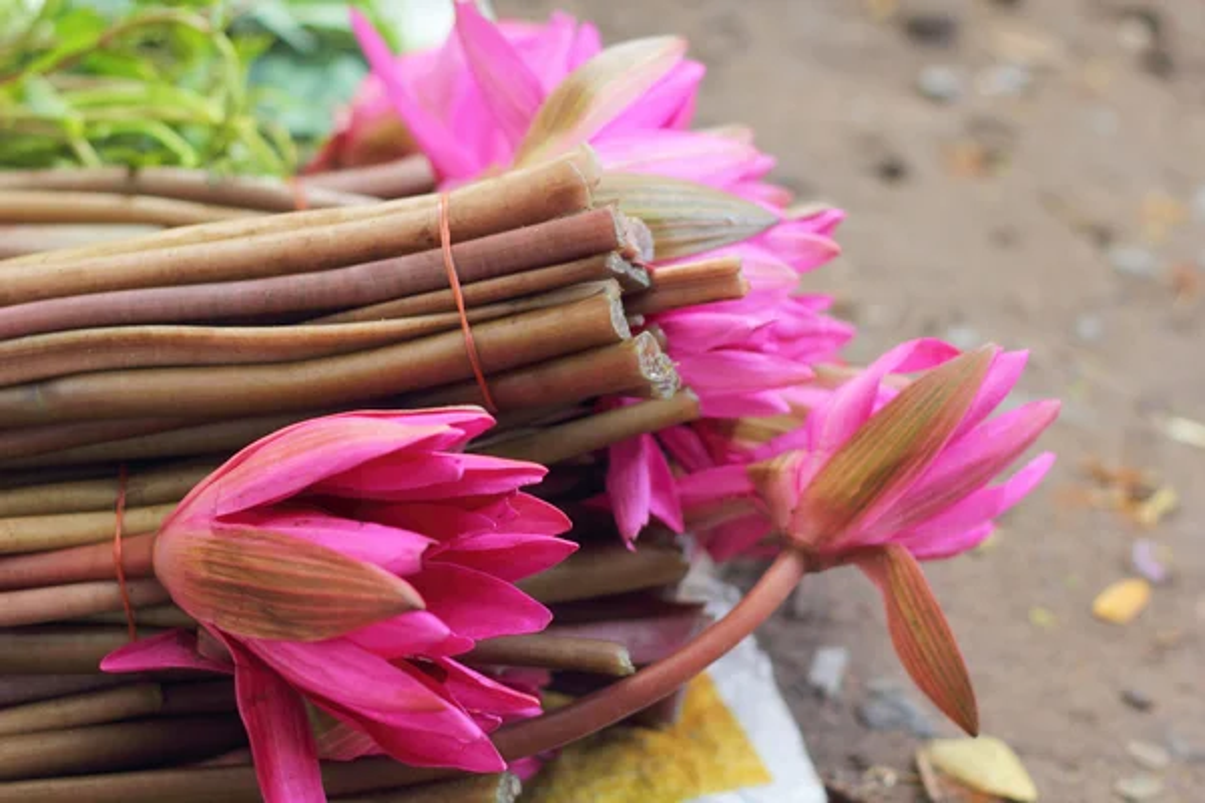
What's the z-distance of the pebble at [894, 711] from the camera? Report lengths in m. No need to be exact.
Its depth is about 0.57 m.

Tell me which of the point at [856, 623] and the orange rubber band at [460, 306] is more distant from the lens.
Farther: the point at [856, 623]

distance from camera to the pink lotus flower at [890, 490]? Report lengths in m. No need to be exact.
0.43 m or so.

